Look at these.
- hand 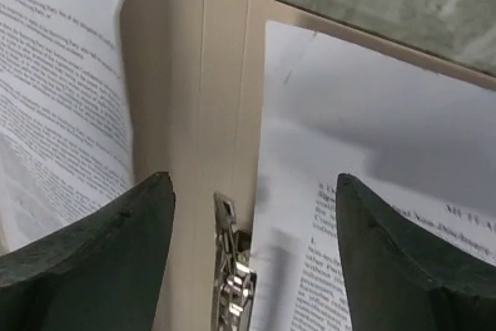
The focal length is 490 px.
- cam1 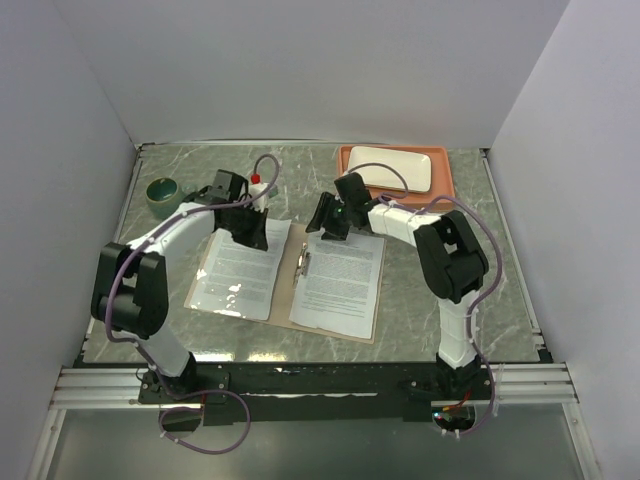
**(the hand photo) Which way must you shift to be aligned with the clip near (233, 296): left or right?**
left

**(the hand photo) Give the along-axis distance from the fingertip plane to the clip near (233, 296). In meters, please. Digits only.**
0.007

